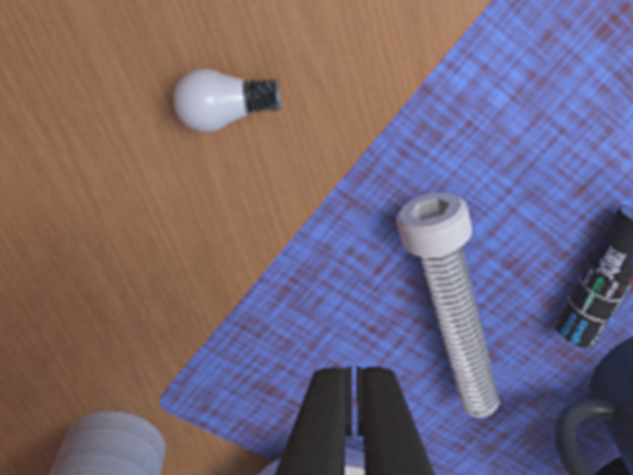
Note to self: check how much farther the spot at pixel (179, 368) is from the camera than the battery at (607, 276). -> 5.2 centimeters.
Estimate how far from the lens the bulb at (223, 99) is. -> 23.4 centimeters.
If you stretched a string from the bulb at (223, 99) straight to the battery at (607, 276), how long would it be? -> 18.9 centimeters.
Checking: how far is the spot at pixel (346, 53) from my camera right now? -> 24.6 centimeters.
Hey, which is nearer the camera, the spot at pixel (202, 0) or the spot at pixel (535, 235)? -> The spot at pixel (202, 0).
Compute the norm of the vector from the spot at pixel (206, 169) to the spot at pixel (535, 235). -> 15.6 centimeters.
